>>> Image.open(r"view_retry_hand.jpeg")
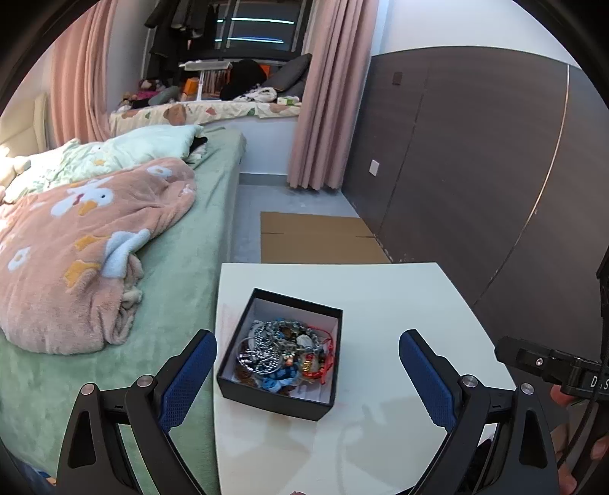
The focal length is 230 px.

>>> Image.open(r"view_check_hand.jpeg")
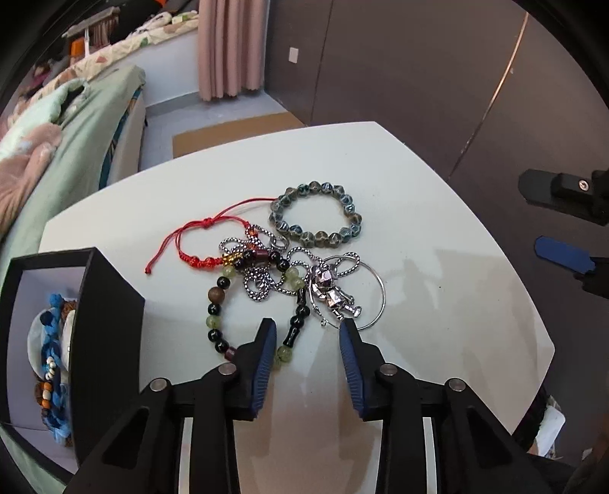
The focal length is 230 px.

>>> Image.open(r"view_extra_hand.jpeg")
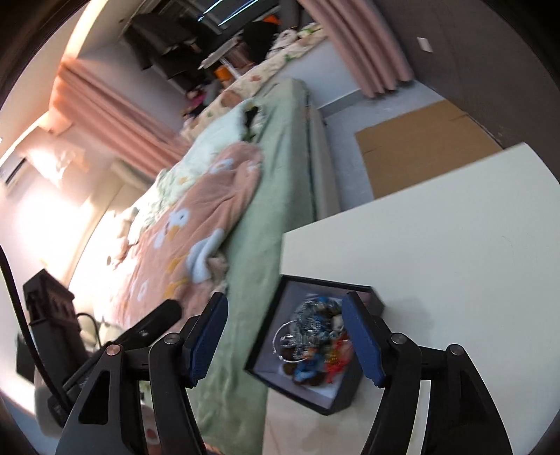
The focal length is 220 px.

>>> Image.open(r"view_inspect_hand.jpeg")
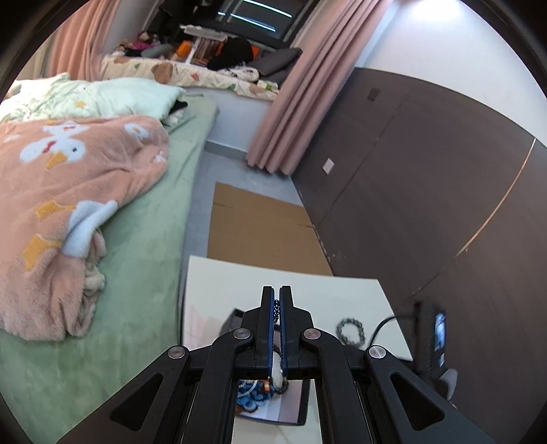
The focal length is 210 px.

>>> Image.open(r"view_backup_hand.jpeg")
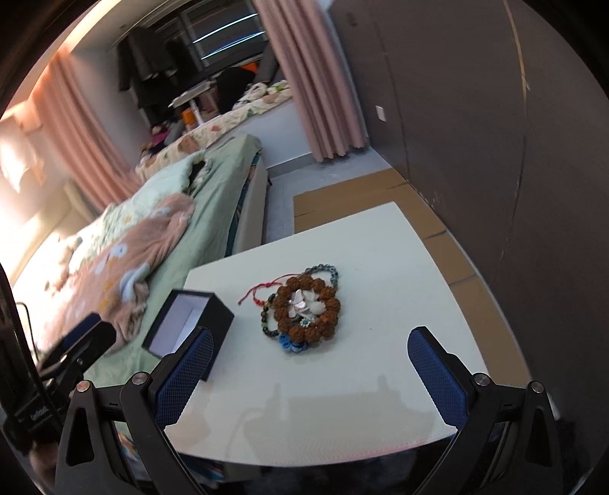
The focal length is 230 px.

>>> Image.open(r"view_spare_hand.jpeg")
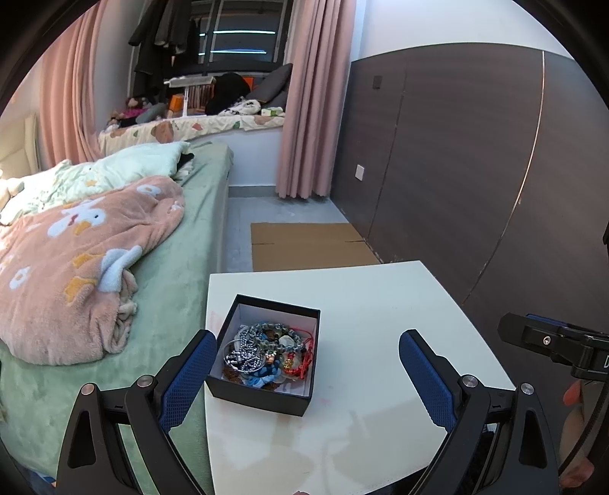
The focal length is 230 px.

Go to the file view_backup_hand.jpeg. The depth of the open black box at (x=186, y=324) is 35.5 cm.
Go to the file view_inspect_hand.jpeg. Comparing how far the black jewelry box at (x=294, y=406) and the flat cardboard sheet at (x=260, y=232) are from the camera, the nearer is the black jewelry box.
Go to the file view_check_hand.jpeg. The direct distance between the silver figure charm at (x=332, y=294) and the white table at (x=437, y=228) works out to 11.9 cm.
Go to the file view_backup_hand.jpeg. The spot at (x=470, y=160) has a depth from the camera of 53.6 cm.
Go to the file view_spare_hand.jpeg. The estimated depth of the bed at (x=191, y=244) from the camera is 45.9 cm.
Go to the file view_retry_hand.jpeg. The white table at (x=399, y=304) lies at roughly 36.0 cm from the camera.
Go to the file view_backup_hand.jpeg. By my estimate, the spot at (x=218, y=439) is 20.7 cm from the camera.
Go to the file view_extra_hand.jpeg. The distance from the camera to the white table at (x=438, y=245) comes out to 19.1 cm.
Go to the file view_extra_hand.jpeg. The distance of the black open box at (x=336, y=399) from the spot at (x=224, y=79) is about 193.3 cm.
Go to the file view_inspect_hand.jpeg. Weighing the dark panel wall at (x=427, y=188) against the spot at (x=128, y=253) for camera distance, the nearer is the spot at (x=128, y=253).
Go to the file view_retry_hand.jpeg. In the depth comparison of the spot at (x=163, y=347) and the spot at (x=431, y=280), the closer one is the spot at (x=163, y=347).
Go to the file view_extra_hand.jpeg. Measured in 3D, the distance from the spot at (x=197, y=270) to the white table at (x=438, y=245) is 38.8 cm.
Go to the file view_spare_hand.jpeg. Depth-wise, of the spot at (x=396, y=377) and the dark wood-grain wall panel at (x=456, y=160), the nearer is the spot at (x=396, y=377).
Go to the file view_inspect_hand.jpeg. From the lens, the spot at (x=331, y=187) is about 130.4 cm away.
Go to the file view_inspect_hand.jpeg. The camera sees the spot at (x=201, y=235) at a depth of 94.7 cm.
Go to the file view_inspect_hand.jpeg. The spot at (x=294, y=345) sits 7.4 cm from the camera.
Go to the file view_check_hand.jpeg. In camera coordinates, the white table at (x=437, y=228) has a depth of 18.1 cm.
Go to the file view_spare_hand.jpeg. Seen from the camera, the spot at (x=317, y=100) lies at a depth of 127.6 cm.
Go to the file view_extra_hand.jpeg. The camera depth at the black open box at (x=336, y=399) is 13.0 cm.
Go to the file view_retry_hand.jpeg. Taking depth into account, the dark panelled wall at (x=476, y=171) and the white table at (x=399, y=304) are 67.6 cm apart.
